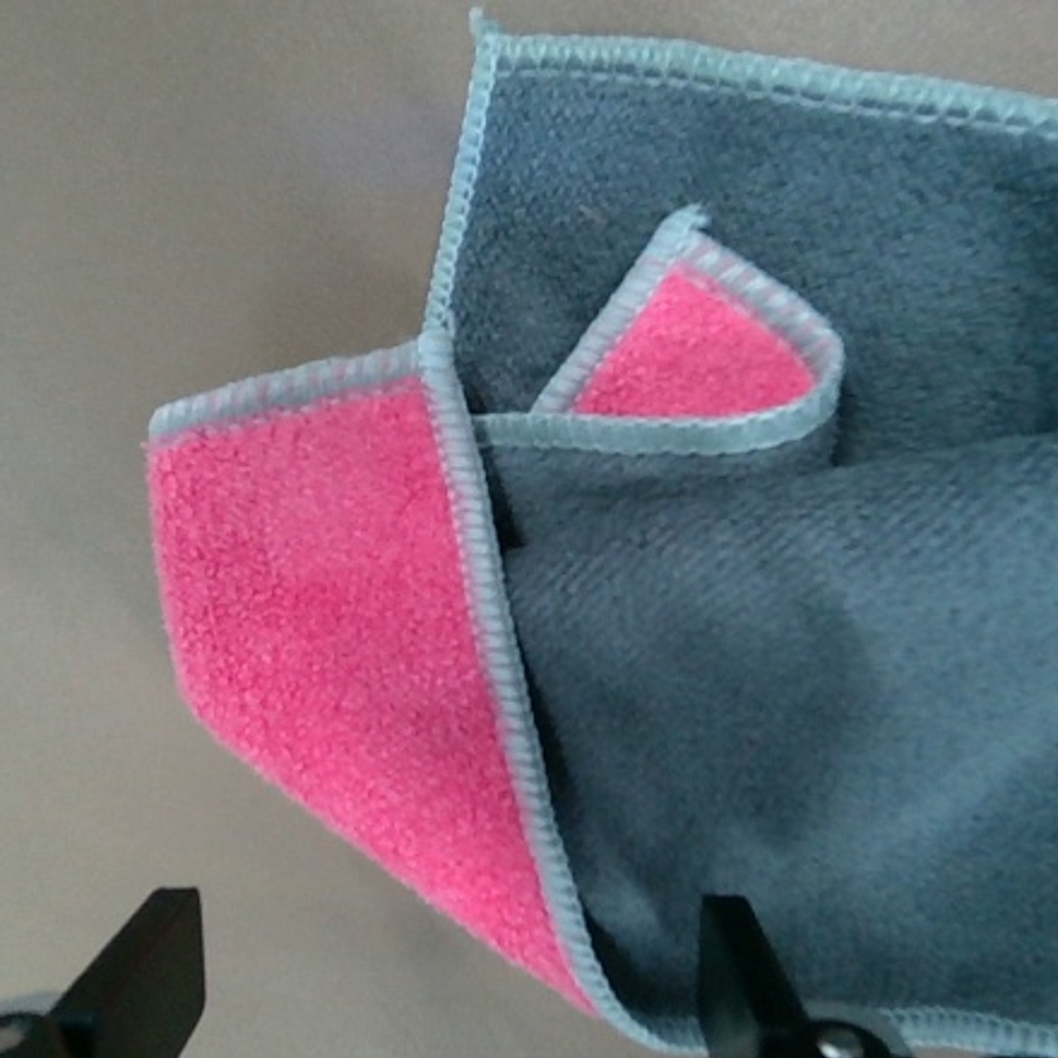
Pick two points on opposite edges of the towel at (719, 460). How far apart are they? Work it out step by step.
Actual size: about 15.4 cm
Opposite edges: (636, 1037), (778, 61)
Size in the image = sqrt((778 - 636)^2 + (1037 - 61)^2) = 986 px
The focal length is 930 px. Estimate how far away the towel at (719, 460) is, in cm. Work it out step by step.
Distance from the camera = focal length * actual size / size in the image = 930 * 15.4 / 986 = 14.5 cm
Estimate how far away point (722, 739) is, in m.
0.149
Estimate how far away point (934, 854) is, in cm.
15.3
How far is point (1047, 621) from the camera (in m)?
0.131
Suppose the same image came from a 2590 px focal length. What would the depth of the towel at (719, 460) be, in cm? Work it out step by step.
Distance from the camera = focal length * actual size / size in the image = 2590 * 15.4 / 986 = 40.5 cm
